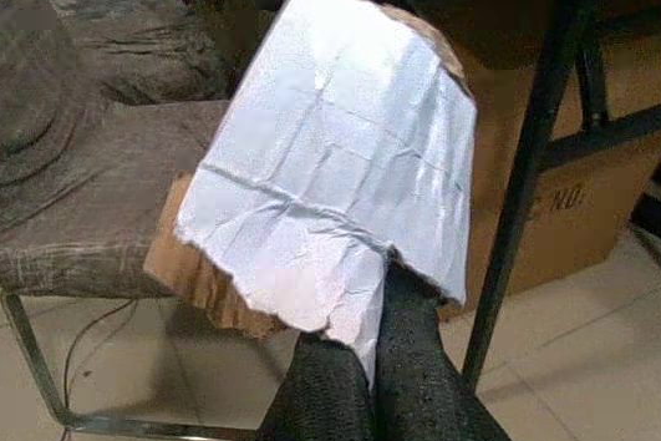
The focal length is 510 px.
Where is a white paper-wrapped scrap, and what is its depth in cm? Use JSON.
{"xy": [337, 163], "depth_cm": 9.3}
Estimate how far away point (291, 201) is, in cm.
8.9
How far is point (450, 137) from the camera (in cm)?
10.7
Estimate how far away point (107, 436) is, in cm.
83.4
